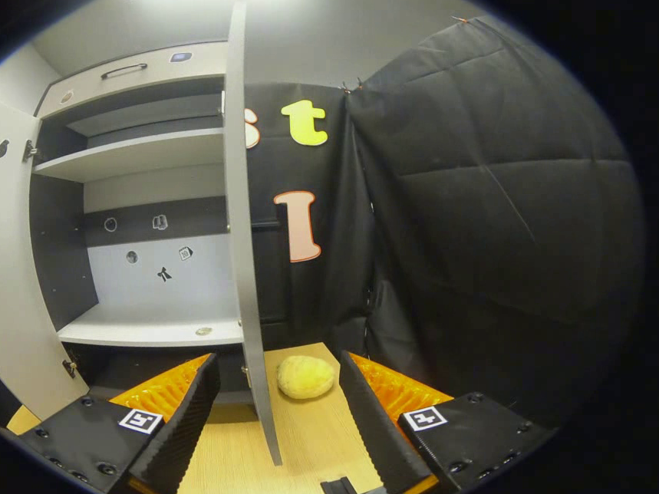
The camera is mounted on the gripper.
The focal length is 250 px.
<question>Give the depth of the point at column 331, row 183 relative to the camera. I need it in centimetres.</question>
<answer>It's 99.6 cm away.</answer>
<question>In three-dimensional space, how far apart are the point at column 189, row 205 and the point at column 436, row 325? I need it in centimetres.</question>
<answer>I get 89.2 cm.</answer>
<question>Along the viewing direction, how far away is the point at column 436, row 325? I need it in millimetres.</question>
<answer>I'd estimate 774 mm.</answer>
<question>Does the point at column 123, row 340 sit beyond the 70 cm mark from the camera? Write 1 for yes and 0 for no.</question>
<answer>0</answer>
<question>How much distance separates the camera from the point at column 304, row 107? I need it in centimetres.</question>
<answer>The depth is 91.6 cm.</answer>
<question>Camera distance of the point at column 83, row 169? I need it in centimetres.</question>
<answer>It's about 30.7 cm away.</answer>
